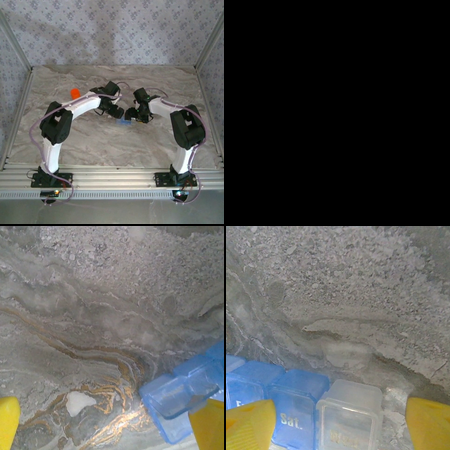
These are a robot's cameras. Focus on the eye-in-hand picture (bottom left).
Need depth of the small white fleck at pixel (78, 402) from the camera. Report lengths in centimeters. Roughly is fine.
13 centimeters or so.

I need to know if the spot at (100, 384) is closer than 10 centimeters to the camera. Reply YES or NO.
NO

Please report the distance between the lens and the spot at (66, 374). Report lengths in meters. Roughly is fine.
Roughly 0.13 meters from the viewpoint.

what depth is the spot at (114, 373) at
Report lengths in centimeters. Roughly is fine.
Its depth is about 13 centimeters.

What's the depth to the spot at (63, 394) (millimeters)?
It's about 131 millimeters away.

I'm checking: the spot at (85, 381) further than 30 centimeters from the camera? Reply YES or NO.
NO

